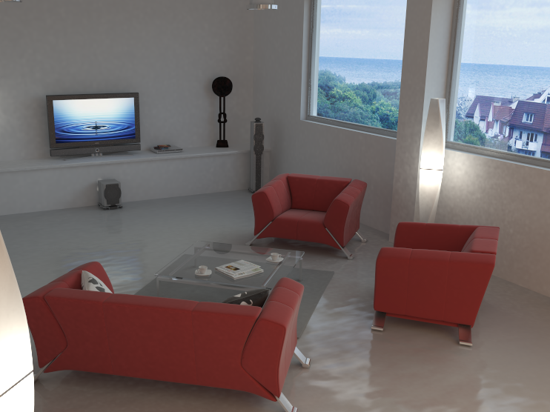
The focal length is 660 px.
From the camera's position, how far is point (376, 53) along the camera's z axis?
27.8 feet

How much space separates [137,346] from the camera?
423 centimetres

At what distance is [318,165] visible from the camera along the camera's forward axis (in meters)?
9.62

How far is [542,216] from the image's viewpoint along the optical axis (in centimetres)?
641

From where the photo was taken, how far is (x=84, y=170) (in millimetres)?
9313

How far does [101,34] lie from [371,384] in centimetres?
701

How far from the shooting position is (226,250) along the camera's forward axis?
6.66m

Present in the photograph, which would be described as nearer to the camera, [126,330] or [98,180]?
[126,330]

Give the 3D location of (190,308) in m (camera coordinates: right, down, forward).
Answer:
(-0.53, 0.64, 4.08)

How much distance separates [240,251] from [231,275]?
2.55ft

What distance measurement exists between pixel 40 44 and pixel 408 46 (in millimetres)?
5118

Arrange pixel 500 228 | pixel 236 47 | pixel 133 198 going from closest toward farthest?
pixel 500 228, pixel 133 198, pixel 236 47

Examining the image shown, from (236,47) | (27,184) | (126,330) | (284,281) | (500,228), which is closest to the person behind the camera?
(126,330)

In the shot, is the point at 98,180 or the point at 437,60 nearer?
the point at 437,60

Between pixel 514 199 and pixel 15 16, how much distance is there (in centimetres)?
687

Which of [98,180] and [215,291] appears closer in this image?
[215,291]

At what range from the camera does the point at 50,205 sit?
9172 millimetres

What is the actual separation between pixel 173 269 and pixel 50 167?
12.6 ft

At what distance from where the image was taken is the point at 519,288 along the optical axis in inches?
261

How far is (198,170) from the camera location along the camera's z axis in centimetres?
1024

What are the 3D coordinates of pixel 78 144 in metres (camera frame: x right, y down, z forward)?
(-2.89, -0.90, 9.54)

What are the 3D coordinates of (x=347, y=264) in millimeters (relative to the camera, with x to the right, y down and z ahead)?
(785, 644, 7202)

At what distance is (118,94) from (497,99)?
212 inches
